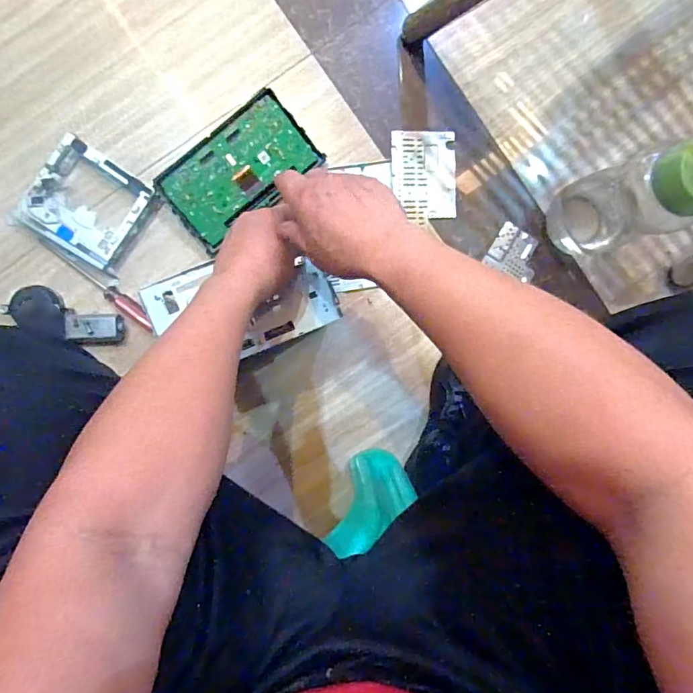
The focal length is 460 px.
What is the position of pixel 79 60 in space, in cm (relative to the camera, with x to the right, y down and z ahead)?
(-38.4, -41.1, 66.3)

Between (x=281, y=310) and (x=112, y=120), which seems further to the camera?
(x=112, y=120)

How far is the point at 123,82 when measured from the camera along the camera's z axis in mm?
665

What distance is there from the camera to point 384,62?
26.69 inches

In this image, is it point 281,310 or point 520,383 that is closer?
point 520,383

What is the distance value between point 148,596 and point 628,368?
27.6cm

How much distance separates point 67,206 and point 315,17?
0.45 meters

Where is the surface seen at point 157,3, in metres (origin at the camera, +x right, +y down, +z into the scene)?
(-0.273, -0.495, 0.666)

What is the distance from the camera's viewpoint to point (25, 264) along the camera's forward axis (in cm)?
65.1

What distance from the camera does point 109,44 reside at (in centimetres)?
66.5

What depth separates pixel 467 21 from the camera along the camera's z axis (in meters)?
0.68

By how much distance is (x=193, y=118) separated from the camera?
66.9 centimetres

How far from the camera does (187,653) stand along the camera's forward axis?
0.32 meters

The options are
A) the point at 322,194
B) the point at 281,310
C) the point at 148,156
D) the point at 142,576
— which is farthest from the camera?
the point at 148,156

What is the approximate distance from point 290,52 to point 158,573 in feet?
2.26

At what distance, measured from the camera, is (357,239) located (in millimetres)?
350

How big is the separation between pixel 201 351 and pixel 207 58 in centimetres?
54.6

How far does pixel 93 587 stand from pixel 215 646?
0.486 ft

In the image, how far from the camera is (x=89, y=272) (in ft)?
2.12

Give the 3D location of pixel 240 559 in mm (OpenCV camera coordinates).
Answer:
(-86, 173, 377)

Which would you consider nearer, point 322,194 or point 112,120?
point 322,194

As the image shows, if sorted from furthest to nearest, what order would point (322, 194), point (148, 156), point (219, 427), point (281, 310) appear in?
point (148, 156) → point (281, 310) → point (322, 194) → point (219, 427)

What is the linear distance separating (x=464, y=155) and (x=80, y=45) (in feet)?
1.90
